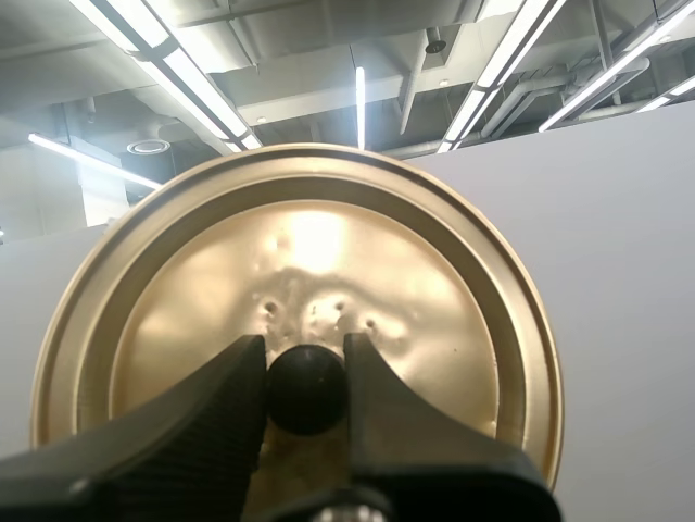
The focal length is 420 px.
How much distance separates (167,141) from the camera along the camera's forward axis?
11.940 ft

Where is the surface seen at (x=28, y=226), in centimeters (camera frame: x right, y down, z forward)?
(-262.8, -26.5, 336.3)

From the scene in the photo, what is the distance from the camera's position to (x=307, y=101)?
3.488 m

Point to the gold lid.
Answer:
[314, 238]

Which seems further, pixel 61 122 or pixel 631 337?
pixel 61 122

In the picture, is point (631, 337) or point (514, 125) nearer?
point (631, 337)

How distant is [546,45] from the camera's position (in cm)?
329.6

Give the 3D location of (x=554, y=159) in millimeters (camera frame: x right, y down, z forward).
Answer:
(214, -108, 452)

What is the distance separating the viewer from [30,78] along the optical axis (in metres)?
2.343

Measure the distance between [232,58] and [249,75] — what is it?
62.4 centimetres

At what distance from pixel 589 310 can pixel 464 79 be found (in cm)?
361.0

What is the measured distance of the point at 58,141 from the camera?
3053 mm

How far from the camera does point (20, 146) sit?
3373mm

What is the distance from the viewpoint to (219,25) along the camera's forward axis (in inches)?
81.36

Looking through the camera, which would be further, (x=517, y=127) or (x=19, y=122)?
(x=517, y=127)

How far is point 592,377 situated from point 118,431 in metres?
0.480

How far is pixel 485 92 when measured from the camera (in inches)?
127.95

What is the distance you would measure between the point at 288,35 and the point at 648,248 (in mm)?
2231
